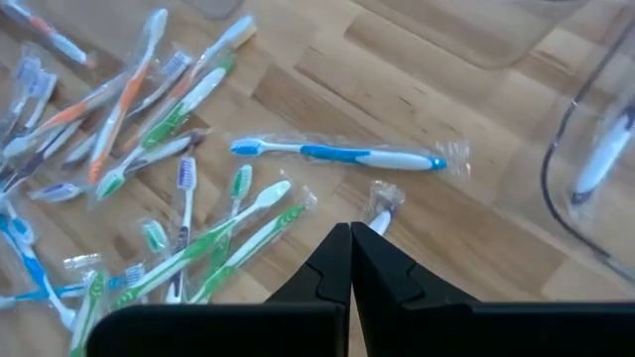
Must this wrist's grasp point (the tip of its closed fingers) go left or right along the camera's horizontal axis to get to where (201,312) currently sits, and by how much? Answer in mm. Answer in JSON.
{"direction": "left", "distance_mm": 24}

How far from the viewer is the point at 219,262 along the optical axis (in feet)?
0.933

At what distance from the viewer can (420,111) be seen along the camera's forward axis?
0.266m

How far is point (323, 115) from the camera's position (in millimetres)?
284

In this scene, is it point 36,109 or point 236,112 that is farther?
point 36,109

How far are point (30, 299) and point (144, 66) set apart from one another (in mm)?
272

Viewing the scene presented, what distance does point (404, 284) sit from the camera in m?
0.064

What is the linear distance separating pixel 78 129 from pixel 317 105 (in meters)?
0.267

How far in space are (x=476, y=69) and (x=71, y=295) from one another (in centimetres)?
43.5

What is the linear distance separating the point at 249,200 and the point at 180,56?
0.535ft

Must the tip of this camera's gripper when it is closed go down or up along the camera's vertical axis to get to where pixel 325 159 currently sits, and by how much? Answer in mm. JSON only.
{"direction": "up", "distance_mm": 35}

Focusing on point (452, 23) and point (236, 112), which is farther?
point (236, 112)

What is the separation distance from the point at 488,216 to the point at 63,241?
0.413m

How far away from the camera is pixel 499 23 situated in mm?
258

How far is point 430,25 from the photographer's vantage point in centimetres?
27.0

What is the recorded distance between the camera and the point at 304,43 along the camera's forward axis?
295mm

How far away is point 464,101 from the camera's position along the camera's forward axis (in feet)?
0.848

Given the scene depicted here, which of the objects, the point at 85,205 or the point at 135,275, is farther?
the point at 85,205

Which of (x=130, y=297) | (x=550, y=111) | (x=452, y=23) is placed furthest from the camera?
(x=130, y=297)

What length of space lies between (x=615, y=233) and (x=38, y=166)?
535 millimetres

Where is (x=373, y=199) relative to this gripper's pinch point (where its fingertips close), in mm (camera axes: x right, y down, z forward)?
(30, -1, 158)

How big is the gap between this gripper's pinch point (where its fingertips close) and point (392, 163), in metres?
0.158

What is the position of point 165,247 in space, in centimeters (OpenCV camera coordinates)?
(-14.8, 6.4, 29.9)

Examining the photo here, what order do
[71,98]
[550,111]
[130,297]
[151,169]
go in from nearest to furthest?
[550,111] < [130,297] < [151,169] < [71,98]

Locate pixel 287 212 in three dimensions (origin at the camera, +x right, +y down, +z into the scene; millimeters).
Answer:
(-32, 29, 276)

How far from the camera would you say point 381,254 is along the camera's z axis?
79 millimetres

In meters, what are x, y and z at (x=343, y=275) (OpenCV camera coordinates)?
(0.004, 0.020, 0.068)
